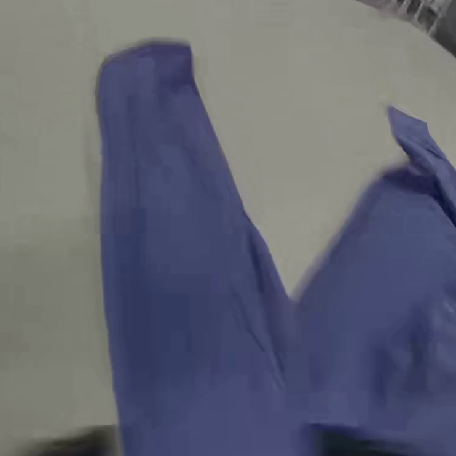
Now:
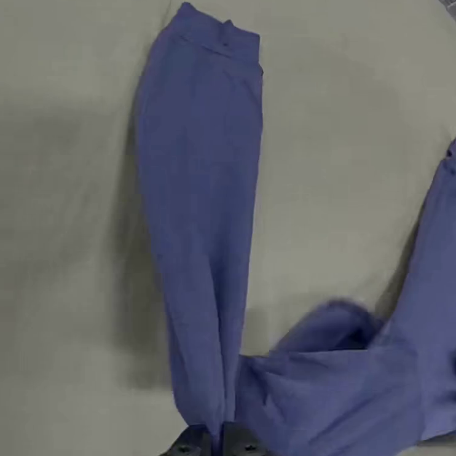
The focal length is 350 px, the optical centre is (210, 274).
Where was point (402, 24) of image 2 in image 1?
[324, 41]
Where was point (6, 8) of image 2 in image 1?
out of view
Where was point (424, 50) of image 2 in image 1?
[354, 58]
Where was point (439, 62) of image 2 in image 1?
[373, 65]
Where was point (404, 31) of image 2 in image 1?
[326, 48]
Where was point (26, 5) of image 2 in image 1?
out of view
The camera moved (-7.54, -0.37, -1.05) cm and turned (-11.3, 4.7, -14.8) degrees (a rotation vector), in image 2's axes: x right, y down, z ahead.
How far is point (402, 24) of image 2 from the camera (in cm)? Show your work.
In image 1: (324, 41)
Lens distortion: too large to triangulate
Depth by eye ≈ 51.8 cm
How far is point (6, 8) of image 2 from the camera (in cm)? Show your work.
In image 1: out of view, so can't triangulate
Depth by eye ≈ 20.4 cm
